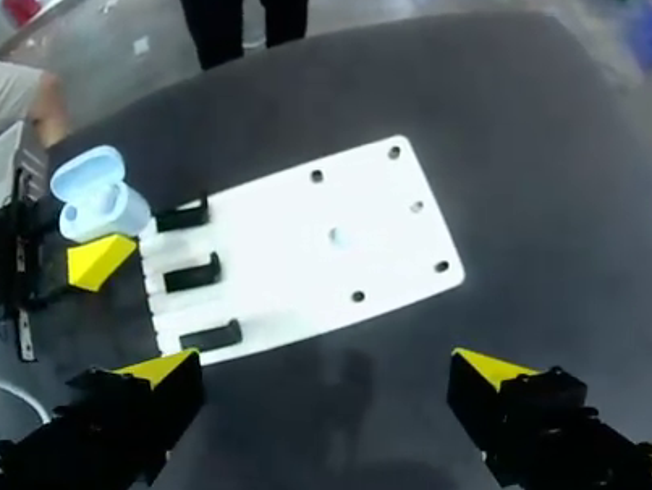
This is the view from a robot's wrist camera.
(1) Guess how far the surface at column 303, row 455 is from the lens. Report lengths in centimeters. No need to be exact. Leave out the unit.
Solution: 27
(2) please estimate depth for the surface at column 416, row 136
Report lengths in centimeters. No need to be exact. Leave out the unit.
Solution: 34
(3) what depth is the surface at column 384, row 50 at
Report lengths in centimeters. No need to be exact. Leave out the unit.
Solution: 37
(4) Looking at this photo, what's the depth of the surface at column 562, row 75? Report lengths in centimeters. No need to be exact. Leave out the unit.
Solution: 34
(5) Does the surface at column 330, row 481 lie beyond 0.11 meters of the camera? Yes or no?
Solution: Yes.
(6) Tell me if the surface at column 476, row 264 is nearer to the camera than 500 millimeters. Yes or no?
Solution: Yes.
